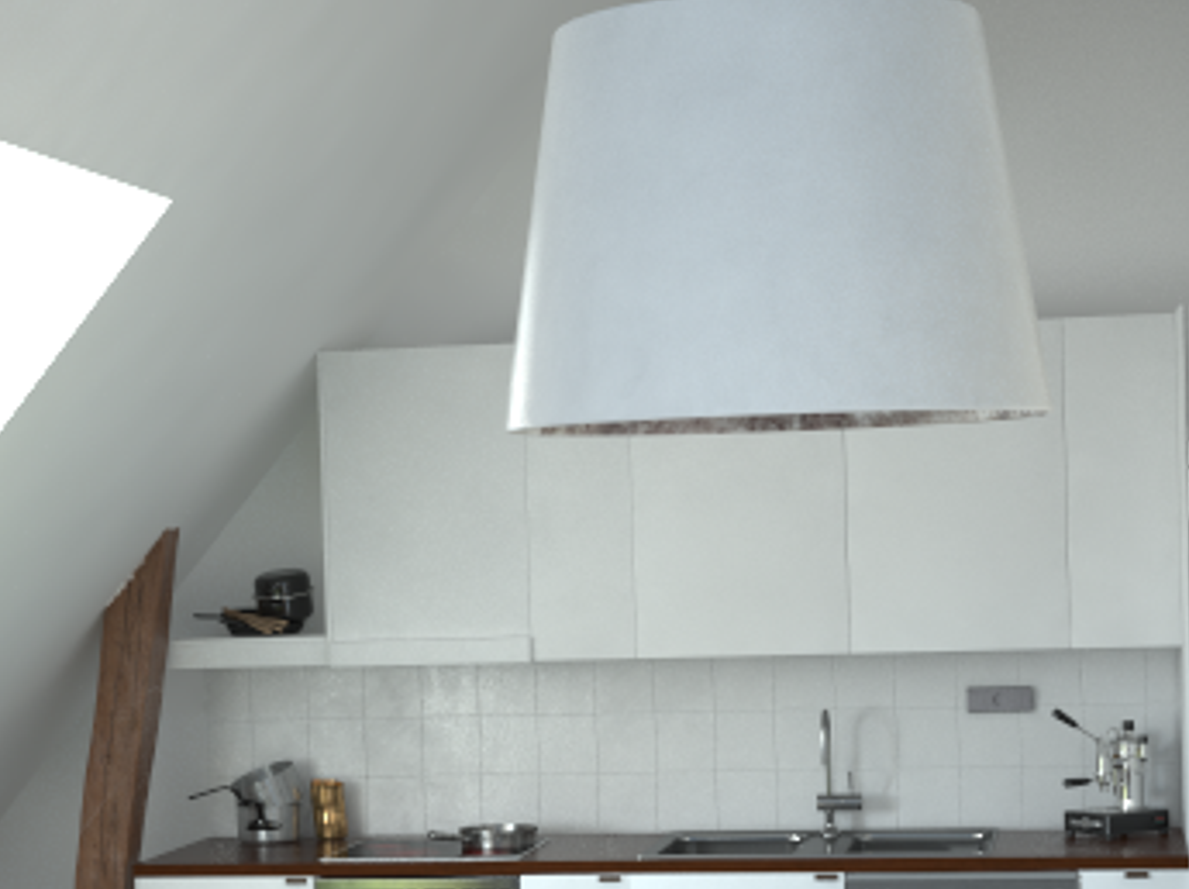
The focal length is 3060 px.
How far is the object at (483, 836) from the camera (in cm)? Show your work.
Endpoints: (427, 839), (537, 839)
Actual size ≈ 32.0 cm
Size in the image = 537 − 427 = 110 px
Distance = focal length × actual size ÷ size in the image = 3060 × 32.0 ÷ 110 = 890.2 cm
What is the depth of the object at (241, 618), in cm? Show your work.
Endpoints: (196, 611), (304, 628)
Actual size ≈ 32.8 cm
Size in the image = √((304 − 196)² + (628 − 611)²) = 109 px
Distance = focal length × actual size ÷ size in the image = 3060 × 32.8 ÷ 109 = 920.8 cm
